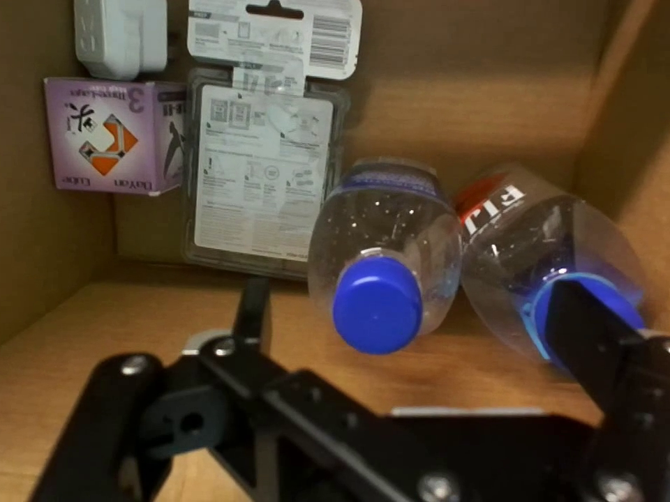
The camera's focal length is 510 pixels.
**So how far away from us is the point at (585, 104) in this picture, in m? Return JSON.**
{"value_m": 0.313}

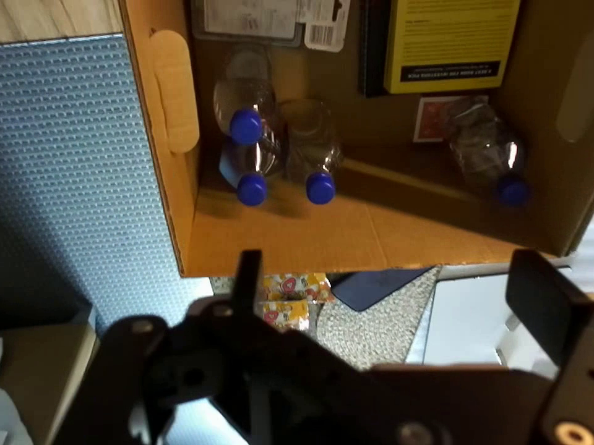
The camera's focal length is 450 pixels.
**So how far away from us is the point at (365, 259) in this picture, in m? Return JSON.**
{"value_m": 0.451}

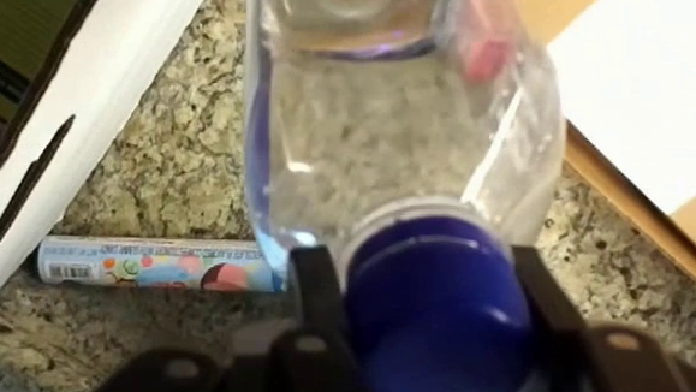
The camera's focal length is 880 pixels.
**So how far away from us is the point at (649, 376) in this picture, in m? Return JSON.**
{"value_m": 0.124}

